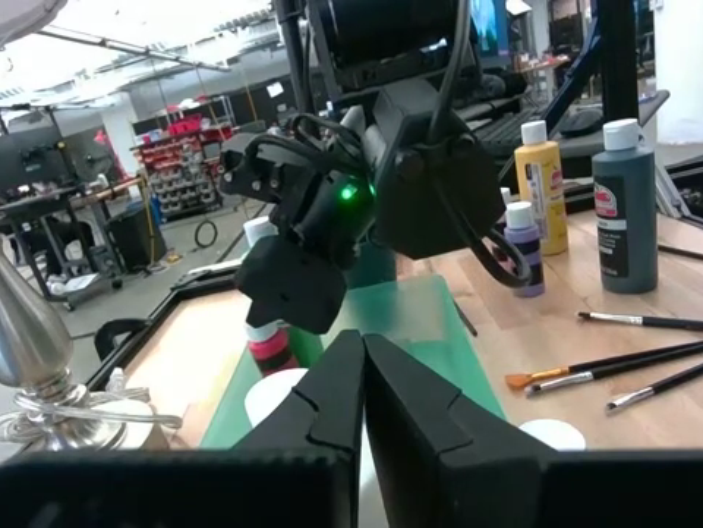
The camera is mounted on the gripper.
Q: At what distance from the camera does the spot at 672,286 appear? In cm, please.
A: 47 cm.
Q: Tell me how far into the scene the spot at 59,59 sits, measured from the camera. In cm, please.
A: 397 cm.
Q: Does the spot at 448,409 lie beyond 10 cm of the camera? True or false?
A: False.
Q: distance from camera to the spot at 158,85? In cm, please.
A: 437 cm.
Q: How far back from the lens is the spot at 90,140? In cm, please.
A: 408 cm.
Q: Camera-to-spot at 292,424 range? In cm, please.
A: 6 cm.
